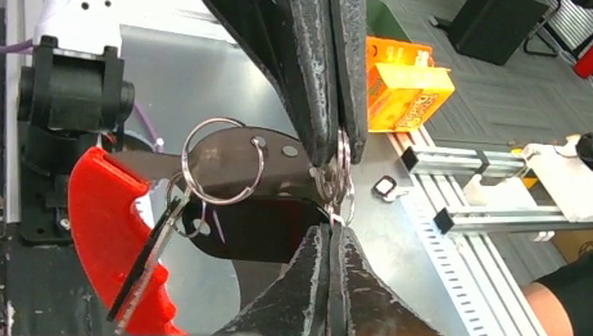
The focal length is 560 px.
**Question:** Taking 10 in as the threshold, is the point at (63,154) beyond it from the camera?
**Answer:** Yes

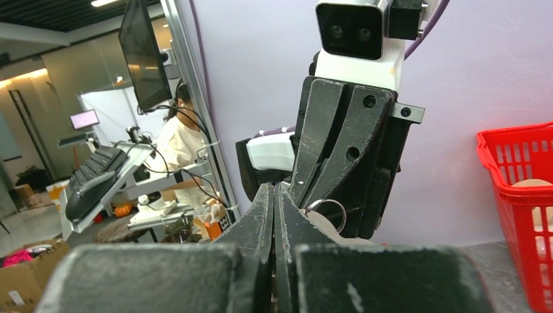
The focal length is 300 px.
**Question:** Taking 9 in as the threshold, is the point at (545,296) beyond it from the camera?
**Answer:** Yes

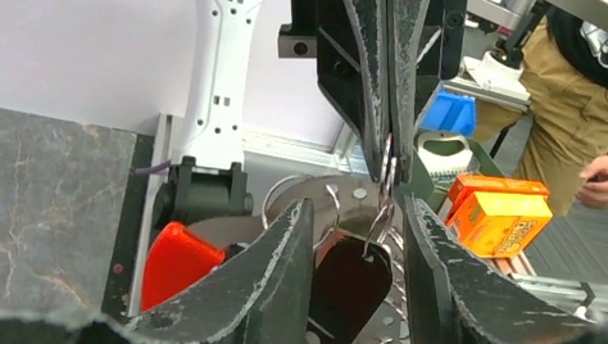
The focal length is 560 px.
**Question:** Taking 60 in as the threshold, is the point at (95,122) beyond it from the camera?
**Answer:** No

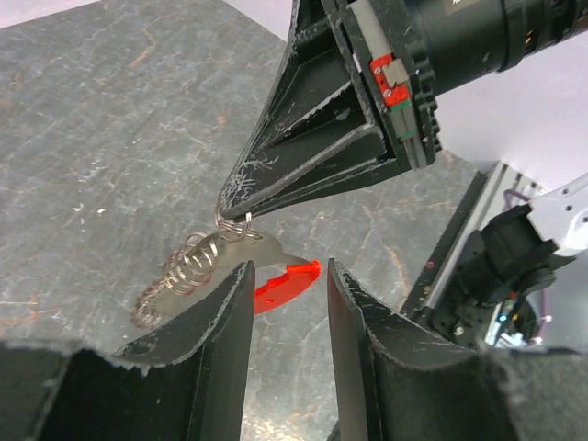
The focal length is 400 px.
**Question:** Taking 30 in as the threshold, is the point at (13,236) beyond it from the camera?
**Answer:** No

